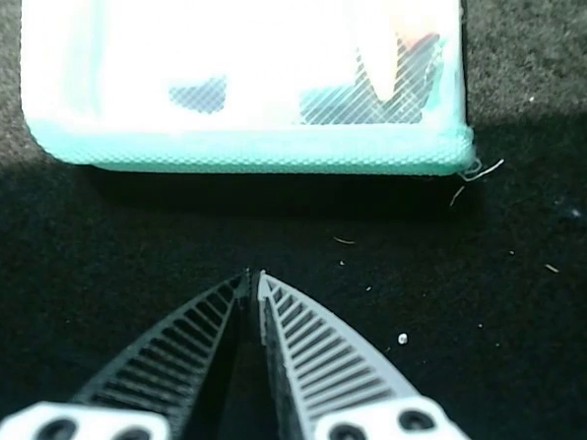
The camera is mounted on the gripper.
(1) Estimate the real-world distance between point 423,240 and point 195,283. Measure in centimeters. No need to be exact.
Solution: 7 centimeters
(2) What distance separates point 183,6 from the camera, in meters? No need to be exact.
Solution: 0.15 meters
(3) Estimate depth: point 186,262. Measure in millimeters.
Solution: 143 millimeters
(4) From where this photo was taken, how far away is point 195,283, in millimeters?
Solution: 143 millimeters
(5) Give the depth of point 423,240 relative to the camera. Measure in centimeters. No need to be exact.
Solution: 14 centimeters
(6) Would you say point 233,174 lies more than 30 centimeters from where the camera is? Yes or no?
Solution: no
